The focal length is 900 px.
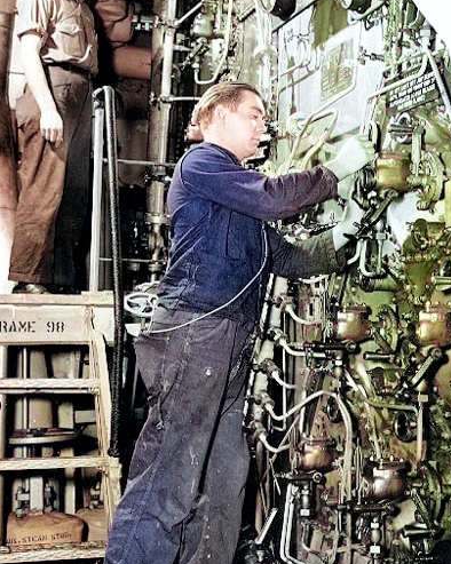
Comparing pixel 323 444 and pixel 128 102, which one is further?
pixel 128 102

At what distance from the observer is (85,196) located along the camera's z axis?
4471mm

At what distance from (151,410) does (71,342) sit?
1046mm

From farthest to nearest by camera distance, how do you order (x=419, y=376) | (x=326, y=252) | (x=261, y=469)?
(x=261, y=469), (x=326, y=252), (x=419, y=376)

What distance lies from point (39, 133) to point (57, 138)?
0.30ft

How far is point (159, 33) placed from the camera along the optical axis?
14.6 ft

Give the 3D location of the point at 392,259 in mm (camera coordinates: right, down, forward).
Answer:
(568, -78, 3047)

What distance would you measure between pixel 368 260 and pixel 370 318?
0.21 m

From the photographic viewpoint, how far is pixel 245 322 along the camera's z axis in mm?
3040

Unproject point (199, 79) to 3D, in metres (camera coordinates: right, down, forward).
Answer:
(-0.13, -1.02, 4.52)

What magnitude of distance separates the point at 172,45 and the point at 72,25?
485mm

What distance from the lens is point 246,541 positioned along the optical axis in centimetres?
386

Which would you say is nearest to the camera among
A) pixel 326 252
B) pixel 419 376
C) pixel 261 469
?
pixel 419 376

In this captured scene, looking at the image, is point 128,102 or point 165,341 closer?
point 165,341

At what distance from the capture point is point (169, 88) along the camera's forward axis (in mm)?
4380

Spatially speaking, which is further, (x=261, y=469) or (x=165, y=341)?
(x=261, y=469)

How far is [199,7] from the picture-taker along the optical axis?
14.5 feet

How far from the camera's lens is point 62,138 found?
4376mm

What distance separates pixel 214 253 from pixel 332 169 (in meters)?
0.51

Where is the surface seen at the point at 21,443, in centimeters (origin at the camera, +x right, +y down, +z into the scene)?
(-91, 72, 403)

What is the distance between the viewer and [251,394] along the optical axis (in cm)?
382

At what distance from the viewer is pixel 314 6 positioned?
3.70m

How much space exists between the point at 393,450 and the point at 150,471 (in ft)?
2.70
